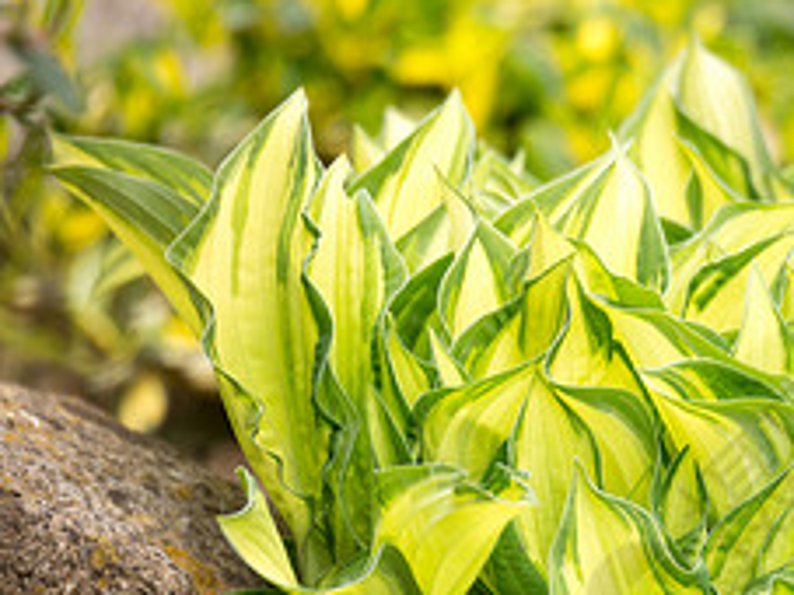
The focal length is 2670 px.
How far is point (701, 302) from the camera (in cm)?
91.7
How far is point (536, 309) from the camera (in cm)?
87.3
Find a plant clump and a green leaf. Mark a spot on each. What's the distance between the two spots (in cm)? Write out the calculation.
Plant clump: pixel (708, 502), depth ≈ 85.4 cm
Green leaf: pixel (264, 306), depth ≈ 88.4 cm
Gap in the image plane ≈ 16.1 cm
Depth gap = 88.4 - 85.4 = 3.0 cm
Distance = √(gap in the image plane² + depth gap²) = √(16.1² + 3.0²) = 16.4 cm
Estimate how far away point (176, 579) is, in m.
0.89
